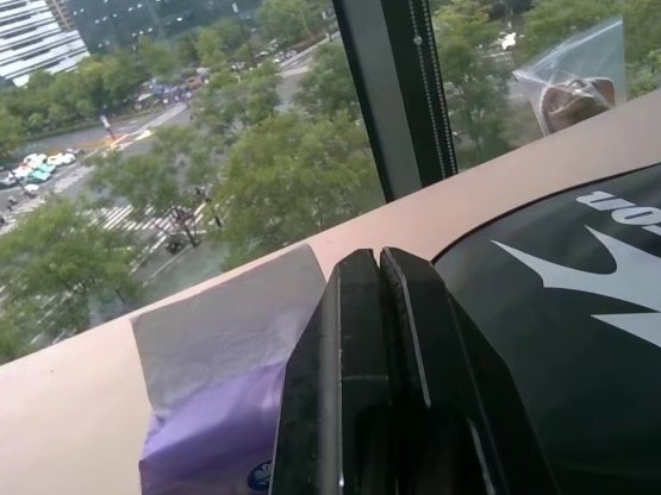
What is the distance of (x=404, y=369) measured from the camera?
66 millimetres

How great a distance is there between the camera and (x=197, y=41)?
876 millimetres

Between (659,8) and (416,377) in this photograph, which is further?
(659,8)

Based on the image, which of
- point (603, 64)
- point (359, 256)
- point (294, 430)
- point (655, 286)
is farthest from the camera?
point (603, 64)

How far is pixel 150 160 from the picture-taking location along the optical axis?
0.947 m

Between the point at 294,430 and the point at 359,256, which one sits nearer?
the point at 294,430

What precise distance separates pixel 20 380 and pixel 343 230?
345mm

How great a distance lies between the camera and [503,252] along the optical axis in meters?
0.344

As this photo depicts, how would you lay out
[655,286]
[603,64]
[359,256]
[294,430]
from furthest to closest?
[603,64] → [655,286] → [359,256] → [294,430]

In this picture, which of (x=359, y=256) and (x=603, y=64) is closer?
(x=359, y=256)

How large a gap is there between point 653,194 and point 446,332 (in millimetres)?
364

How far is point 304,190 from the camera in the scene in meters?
1.054

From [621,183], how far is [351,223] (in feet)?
0.799

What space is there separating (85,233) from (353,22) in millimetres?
683

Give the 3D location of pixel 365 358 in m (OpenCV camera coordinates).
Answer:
(0.005, 0.015, 0.066)

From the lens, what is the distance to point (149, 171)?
0.957 m

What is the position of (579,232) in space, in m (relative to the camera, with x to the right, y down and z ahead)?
(0.179, -0.011, 0.337)

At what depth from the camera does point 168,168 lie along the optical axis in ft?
3.161

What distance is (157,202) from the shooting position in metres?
0.989

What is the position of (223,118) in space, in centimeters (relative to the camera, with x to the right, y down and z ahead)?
(-21.6, -26.1, 94.3)

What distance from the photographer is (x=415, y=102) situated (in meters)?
0.788

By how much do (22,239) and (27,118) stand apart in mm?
249

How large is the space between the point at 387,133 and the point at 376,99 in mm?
69
